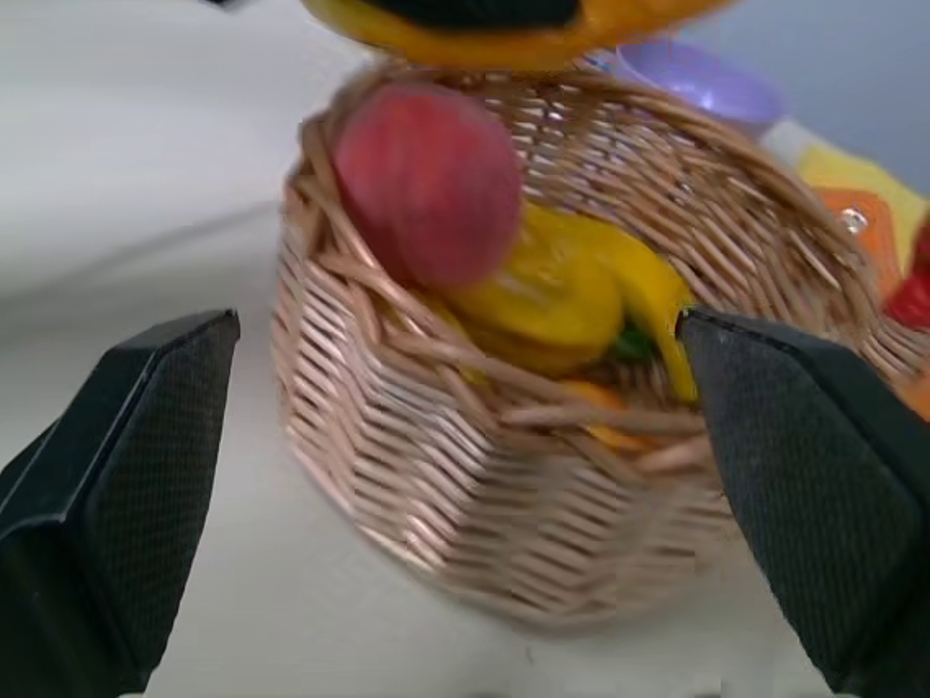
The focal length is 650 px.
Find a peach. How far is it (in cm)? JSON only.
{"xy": [430, 178], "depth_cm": 18.9}
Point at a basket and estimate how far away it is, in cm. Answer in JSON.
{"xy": [481, 484], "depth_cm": 16.4}
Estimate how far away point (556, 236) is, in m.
0.27
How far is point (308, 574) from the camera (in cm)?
20.0
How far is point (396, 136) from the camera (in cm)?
18.9
